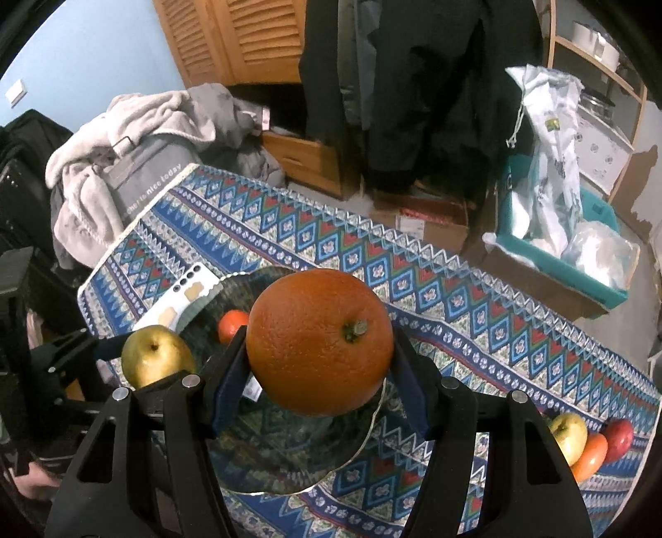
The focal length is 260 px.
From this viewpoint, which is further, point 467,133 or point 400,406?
point 467,133

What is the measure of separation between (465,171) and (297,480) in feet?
2.008

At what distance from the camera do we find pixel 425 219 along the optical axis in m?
0.618

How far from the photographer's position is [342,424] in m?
0.209

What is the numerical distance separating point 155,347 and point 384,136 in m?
0.465

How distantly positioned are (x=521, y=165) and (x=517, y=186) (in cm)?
4.8

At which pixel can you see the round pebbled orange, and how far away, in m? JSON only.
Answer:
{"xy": [320, 345], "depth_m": 0.081}

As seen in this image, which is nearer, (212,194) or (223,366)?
(223,366)

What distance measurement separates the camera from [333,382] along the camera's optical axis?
80 millimetres

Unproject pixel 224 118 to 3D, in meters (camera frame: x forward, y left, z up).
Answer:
(0.614, 0.280, 0.433)

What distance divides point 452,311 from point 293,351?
21.7 cm

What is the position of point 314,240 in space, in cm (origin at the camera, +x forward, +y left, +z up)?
(34.3, 0.8, 3.7)

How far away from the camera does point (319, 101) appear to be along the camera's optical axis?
0.478m

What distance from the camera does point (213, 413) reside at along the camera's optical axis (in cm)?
6.2

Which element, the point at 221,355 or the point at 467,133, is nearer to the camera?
the point at 221,355

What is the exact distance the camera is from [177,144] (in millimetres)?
453

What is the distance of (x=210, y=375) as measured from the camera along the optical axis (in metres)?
0.077

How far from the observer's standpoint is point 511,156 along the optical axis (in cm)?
38.2
